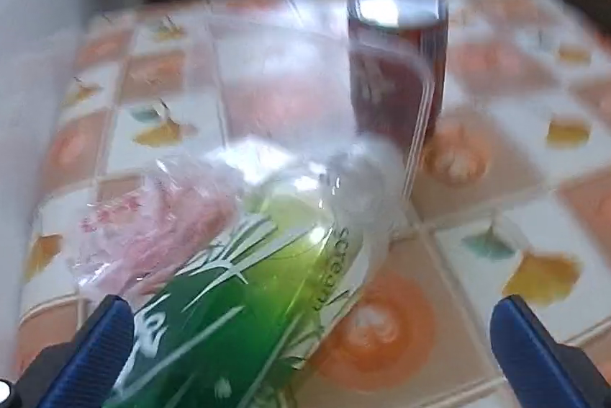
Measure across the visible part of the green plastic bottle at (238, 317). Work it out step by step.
Real size ≈ 5.6 cm
Endpoints: (178, 271), (300, 365)
Size in the image = √((300 - 178)² + (365 - 271)²) = 154 px
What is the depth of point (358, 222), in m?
0.174
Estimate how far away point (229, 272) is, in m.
0.148
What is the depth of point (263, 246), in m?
0.157
